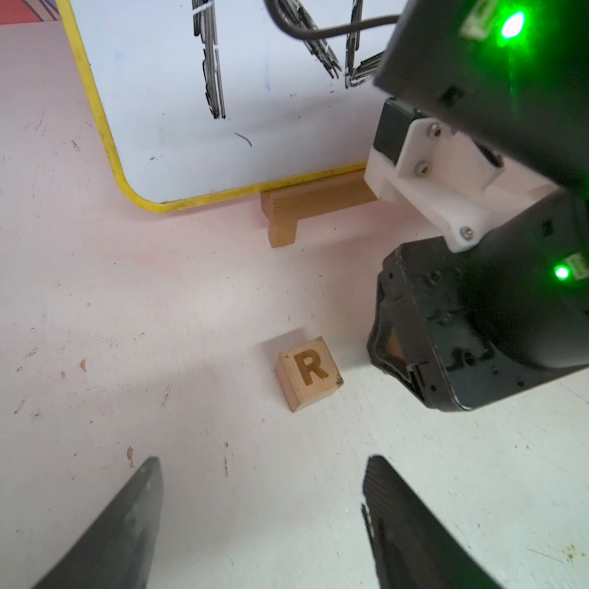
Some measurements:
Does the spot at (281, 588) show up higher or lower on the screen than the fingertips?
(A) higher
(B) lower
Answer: (B) lower
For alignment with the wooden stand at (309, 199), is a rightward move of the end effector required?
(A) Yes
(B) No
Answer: (A) Yes
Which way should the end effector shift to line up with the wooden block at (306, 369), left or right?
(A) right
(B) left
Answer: (A) right
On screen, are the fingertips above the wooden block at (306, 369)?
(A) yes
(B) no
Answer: (B) no
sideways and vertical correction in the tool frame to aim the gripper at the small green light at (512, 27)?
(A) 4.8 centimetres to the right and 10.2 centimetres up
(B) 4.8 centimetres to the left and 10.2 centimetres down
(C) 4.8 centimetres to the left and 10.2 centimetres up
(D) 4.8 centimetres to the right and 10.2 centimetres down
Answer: (A) 4.8 centimetres to the right and 10.2 centimetres up
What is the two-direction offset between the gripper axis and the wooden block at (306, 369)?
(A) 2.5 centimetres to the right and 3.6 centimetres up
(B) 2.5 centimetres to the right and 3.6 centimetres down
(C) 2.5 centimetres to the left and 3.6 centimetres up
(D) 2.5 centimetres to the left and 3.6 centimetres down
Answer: (B) 2.5 centimetres to the right and 3.6 centimetres down
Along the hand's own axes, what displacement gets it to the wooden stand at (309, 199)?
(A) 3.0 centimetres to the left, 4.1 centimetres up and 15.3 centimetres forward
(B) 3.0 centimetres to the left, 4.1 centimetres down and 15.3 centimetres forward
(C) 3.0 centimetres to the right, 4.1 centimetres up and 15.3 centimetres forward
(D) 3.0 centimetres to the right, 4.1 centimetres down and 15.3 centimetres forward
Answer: (C) 3.0 centimetres to the right, 4.1 centimetres up and 15.3 centimetres forward
